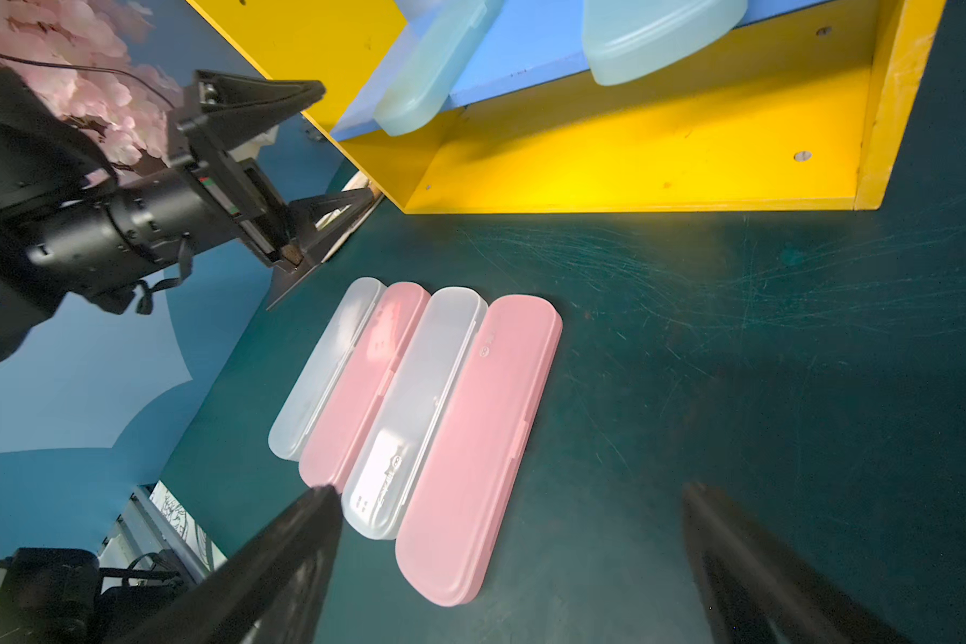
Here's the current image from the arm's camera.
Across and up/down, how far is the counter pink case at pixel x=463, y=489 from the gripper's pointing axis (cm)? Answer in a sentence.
In the end effector's frame, pointing the fingers straight at the counter pink case at pixel x=463, y=489 calls for a shift of 3 cm left and 15 cm down.
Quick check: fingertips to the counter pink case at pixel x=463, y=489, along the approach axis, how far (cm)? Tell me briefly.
Something like 12 cm.
